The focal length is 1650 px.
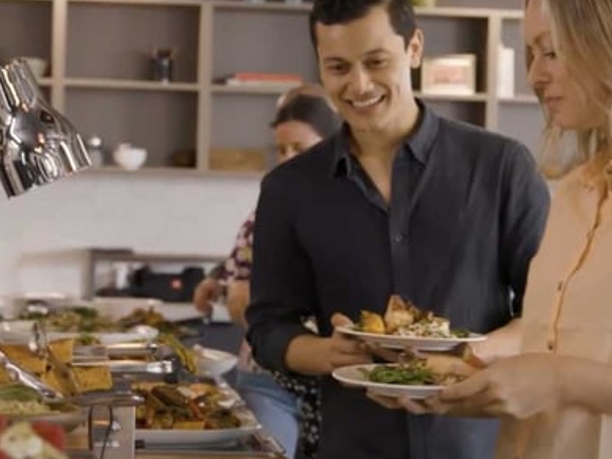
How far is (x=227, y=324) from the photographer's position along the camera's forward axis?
7201 mm

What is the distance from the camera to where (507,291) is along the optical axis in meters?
3.10

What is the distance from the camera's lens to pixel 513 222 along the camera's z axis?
3028mm

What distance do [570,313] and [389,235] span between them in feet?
2.63

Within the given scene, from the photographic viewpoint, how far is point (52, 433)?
4.83 ft

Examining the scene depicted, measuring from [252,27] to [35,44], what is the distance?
3.30ft

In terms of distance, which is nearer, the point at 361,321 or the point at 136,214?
the point at 361,321

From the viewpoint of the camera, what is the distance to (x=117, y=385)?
2681mm

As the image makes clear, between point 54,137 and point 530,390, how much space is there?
975 millimetres

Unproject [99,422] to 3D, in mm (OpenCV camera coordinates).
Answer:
(-287, 268, 2288)

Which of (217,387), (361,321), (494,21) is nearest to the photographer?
(361,321)

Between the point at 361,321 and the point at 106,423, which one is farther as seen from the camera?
the point at 361,321

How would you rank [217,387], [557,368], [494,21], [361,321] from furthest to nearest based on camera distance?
[494,21] > [217,387] > [361,321] > [557,368]

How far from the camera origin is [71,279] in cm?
778

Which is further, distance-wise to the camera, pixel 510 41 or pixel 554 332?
pixel 510 41

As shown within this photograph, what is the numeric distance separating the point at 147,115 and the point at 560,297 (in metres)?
5.53

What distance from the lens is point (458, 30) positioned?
7744 millimetres

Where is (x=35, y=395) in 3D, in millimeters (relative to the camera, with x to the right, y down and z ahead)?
(-357, 219, 2170)

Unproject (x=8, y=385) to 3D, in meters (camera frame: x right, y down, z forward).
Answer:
(-0.40, 0.21, 2.20)

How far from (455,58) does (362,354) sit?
484 cm

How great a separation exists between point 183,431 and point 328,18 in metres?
0.81

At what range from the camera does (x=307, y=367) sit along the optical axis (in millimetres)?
2940

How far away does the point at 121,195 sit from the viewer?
7.76m
